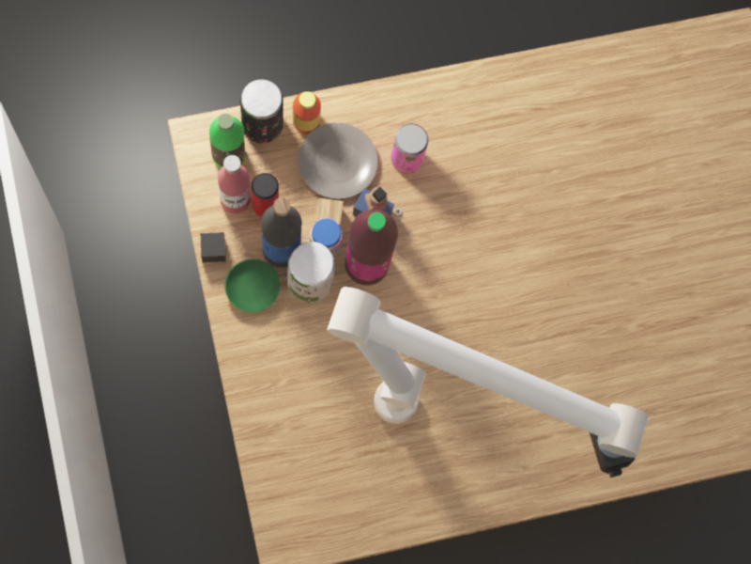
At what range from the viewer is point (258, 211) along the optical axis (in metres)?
3.089

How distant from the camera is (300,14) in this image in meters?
3.944

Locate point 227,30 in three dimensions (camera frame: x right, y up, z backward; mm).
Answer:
(-368, 625, -3921)

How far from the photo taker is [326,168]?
10.352ft

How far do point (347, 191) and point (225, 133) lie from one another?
0.293 metres

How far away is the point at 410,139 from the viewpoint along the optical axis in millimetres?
3056

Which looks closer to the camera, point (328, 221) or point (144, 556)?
point (328, 221)

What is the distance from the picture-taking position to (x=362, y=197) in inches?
121.83

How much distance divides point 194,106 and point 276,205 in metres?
1.119

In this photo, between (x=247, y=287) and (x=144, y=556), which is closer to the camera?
(x=247, y=287)

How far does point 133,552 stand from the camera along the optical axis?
3.606 meters

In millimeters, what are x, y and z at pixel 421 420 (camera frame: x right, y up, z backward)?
(90, -268, -3051)

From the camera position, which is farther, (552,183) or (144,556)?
(144,556)

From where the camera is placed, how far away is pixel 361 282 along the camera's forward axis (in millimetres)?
3089

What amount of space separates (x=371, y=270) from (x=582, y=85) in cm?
62.8

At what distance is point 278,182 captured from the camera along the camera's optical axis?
3011 millimetres

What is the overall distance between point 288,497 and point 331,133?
2.396ft
